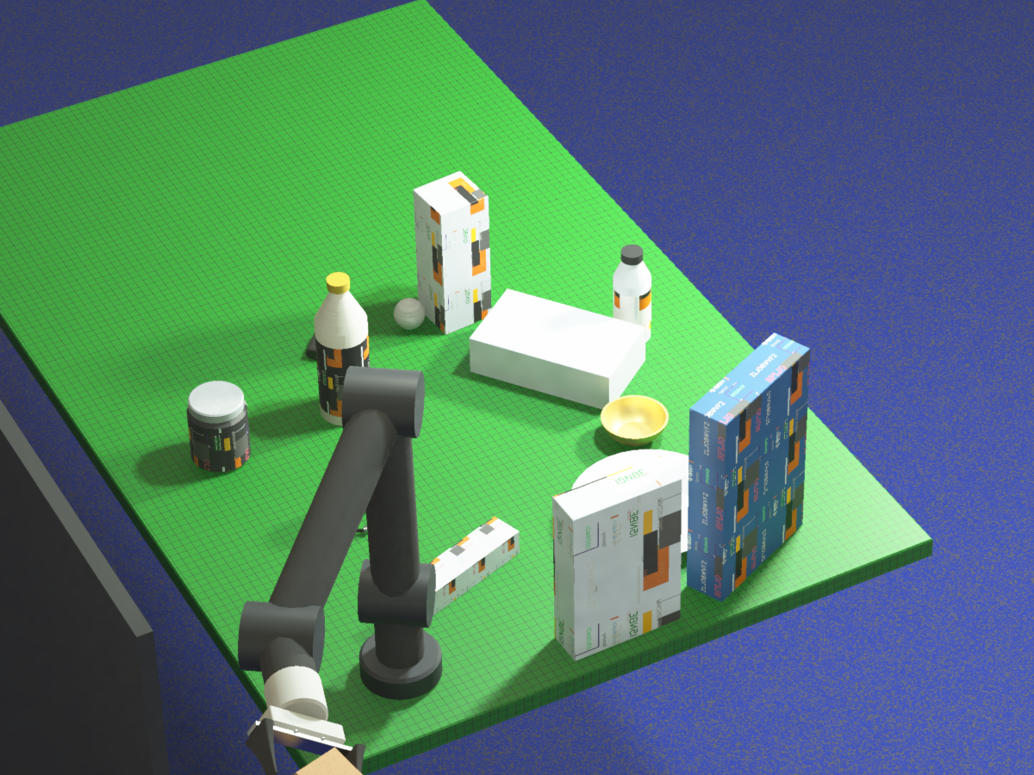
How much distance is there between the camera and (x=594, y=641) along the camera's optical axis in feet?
14.21

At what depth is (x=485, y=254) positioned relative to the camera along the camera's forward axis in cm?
479.1

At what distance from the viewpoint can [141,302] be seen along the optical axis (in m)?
4.90

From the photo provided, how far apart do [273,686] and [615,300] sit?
1.13 m

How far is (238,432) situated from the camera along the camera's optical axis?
4.58m

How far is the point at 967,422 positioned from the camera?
5907 mm

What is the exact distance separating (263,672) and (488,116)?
156.8cm

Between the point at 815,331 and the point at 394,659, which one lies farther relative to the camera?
the point at 815,331

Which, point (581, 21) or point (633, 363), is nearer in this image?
point (633, 363)

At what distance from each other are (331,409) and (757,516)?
62.4cm

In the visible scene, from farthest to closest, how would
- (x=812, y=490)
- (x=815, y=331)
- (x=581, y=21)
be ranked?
1. (x=581, y=21)
2. (x=815, y=331)
3. (x=812, y=490)

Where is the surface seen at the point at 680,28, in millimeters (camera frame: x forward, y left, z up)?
(6830, -314, 691)

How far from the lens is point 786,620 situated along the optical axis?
18.189 feet

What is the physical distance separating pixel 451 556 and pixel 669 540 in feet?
0.99

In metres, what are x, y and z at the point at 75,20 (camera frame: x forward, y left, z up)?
(6.893, 0.858, 0.714)

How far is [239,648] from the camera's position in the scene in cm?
386.4

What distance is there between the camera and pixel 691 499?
433.9cm
